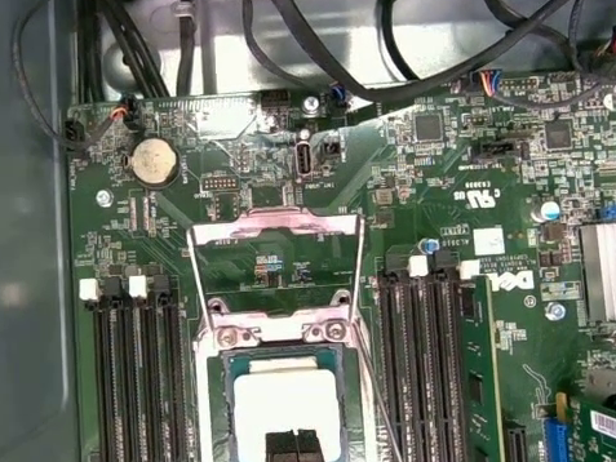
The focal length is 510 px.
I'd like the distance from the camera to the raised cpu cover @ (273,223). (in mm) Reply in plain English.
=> Around 223 millimeters.
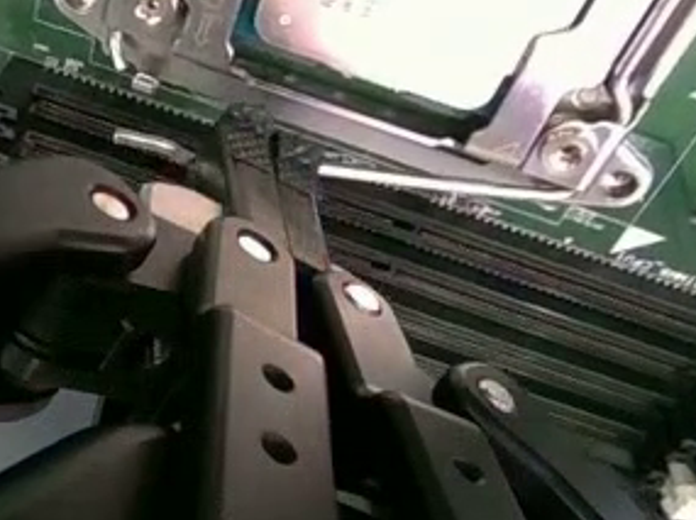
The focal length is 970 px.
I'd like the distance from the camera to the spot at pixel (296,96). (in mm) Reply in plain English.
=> Around 159 millimeters.
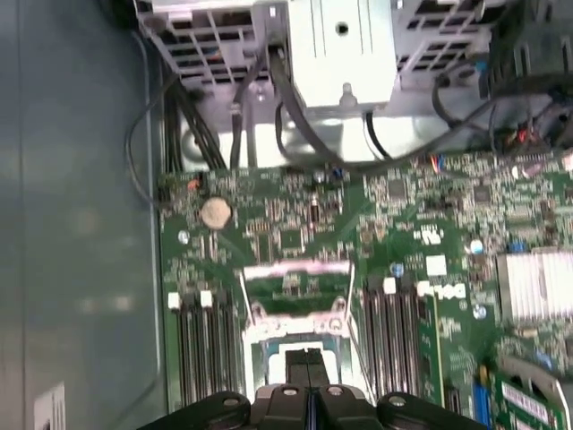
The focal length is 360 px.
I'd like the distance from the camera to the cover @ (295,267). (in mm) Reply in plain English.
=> Around 239 millimeters.
